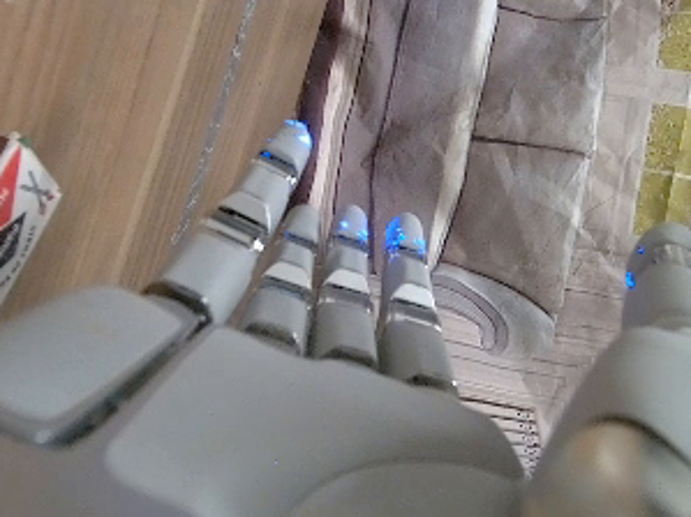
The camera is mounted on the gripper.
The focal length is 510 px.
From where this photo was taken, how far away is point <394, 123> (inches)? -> 25.9 inches
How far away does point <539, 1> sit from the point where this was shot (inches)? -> 25.6 inches
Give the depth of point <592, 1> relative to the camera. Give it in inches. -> 25.1 inches
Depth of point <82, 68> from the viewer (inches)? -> 8.1 inches
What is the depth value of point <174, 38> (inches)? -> 10.6 inches
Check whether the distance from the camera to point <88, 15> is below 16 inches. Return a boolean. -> True
